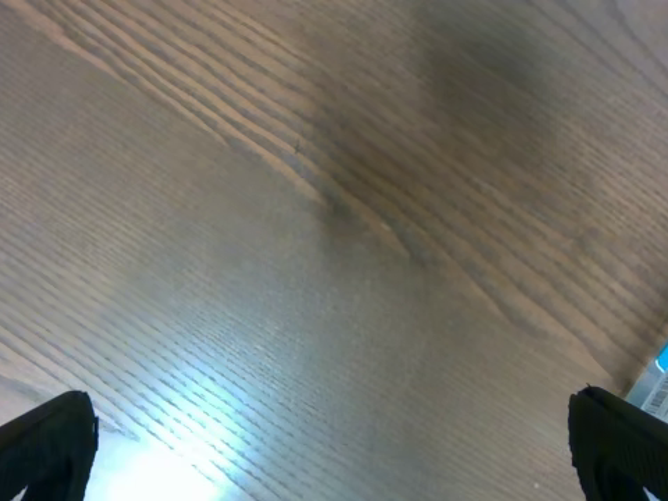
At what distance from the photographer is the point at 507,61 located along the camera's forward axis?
1.017ft

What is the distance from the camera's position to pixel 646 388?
0.279m

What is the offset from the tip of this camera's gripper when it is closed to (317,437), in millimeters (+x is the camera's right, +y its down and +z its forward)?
(-12, 84, 189)

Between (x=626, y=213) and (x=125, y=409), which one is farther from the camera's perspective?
(x=626, y=213)

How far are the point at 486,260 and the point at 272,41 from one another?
0.204 meters

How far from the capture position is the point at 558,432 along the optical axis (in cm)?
8.8

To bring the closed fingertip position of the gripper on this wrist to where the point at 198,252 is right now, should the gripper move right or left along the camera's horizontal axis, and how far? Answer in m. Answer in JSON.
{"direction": "left", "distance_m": 0.088}

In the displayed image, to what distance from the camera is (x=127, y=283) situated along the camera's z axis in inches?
11.18

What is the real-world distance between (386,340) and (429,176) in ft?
0.368

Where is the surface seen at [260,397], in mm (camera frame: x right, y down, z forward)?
(-45, 92, 284)

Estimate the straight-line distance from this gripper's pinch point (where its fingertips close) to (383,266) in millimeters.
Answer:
203

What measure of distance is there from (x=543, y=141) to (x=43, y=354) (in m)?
0.351

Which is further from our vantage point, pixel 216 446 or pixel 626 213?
pixel 626 213

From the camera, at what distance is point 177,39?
29.7 cm

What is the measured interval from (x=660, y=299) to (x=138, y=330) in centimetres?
35.0

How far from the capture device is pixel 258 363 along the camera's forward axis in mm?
285

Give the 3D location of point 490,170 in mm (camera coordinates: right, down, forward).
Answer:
(107, -54, 304)

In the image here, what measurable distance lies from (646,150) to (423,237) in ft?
0.577

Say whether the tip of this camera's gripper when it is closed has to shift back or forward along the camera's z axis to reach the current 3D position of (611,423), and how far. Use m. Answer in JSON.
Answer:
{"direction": "back", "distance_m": 0.022}

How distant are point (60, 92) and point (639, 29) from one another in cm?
40.1

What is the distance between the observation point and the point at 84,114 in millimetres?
290

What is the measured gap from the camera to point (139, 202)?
28.8 cm

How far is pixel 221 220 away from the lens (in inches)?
11.43

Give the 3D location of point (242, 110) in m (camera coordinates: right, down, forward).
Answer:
(-0.059, -0.091, 0.296)

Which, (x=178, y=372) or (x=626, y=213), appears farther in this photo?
(x=626, y=213)
